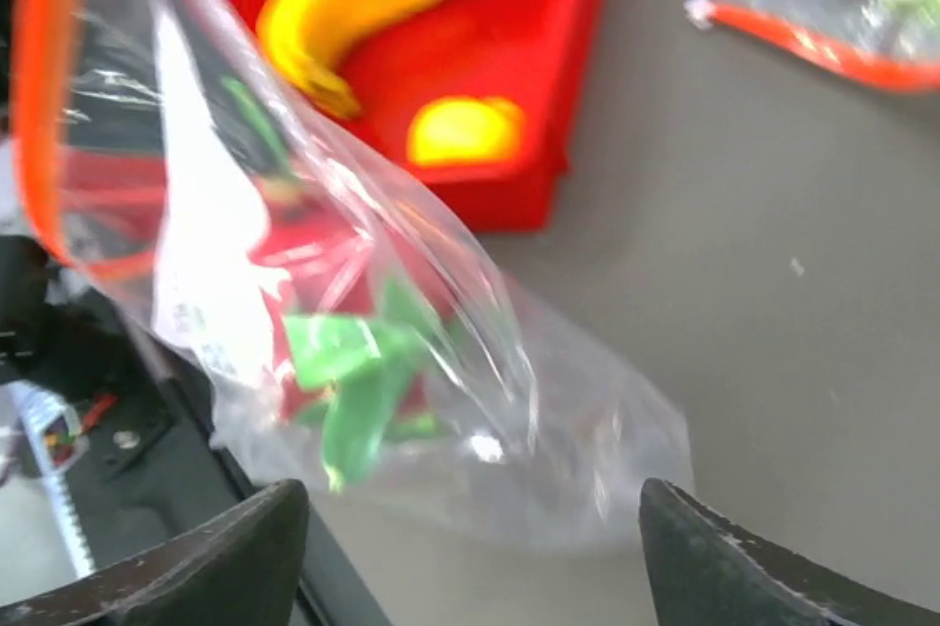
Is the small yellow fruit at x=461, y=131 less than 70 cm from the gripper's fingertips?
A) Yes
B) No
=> A
